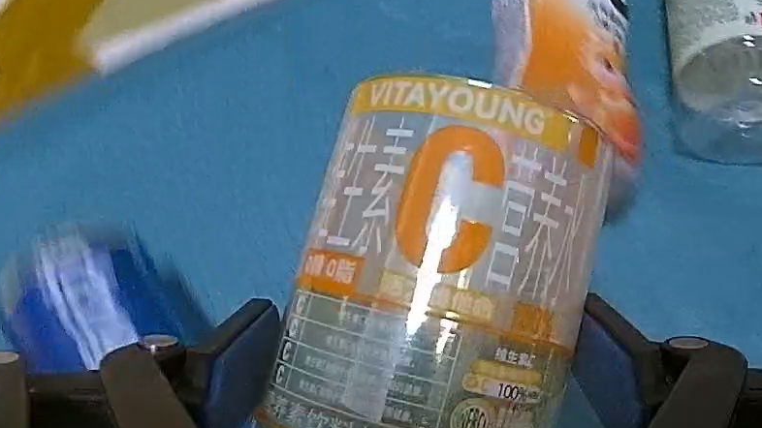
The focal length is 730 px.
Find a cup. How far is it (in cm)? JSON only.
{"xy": [440, 301], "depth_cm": 11.2}
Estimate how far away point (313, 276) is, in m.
0.12
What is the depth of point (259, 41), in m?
0.33
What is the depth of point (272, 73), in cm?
31.7
